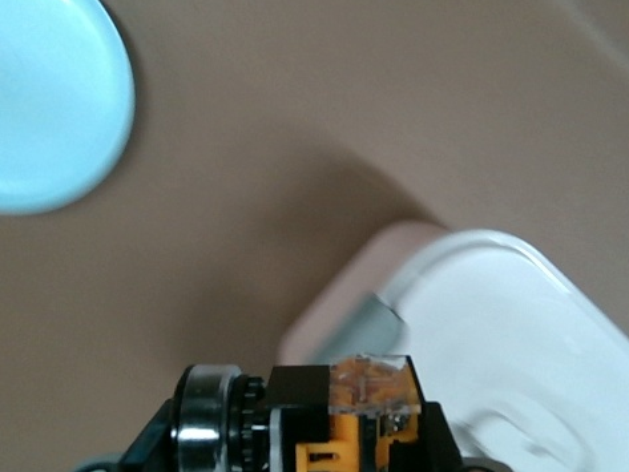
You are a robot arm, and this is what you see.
Find the depth of point x=615, y=297.
A) 969 mm
B) 506 mm
Answer: B)
What's the distance to point x=412, y=69 from the camera position?
A) 422 mm
B) 200 mm
Answer: A)
How far does the camera sit from point x=559, y=138?
A) 232 mm
B) 884 mm
C) 453 mm
Answer: C)
Depth to point x=77, y=253, please.
A) 204 mm
B) 887 mm
C) 425 mm
Answer: C)
whats closer to the camera point x=403, y=220 or point x=172, y=8
A) point x=403, y=220
B) point x=172, y=8
Answer: B)
how about point x=536, y=172, is it farther than 190 mm from the camera
A) Yes
B) No
Answer: A)
Measure point x=559, y=138 to point x=77, y=253, straight line.
A) 867 mm
B) 425 mm
C) 208 mm
Answer: B)
